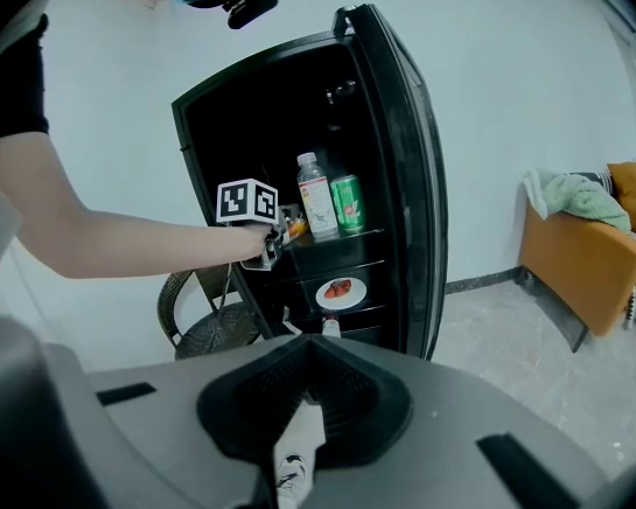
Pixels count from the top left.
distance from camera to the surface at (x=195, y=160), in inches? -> From the lens, the surface at (x=195, y=160) is about 11.0 in away.
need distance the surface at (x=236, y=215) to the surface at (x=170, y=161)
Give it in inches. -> Going straight from the surface at (x=236, y=215) to the surface at (x=170, y=161) covers 37.5 in.
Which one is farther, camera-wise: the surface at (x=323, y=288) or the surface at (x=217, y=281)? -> Of the pair the surface at (x=323, y=288) and the surface at (x=217, y=281), the one farther out is the surface at (x=217, y=281).
